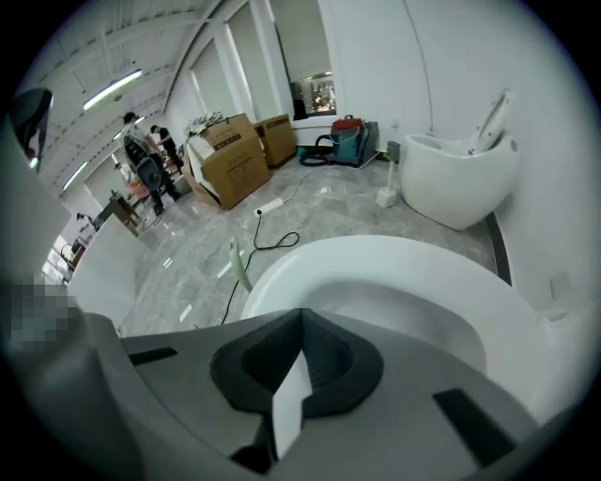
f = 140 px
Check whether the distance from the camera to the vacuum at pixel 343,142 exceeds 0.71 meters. Yes.
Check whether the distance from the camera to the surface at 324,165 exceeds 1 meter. Yes.
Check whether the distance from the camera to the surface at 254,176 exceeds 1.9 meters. No.
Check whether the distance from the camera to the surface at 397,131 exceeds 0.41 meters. Yes.
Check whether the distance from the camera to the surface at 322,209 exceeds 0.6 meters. Yes.
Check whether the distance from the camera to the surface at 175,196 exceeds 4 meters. No.
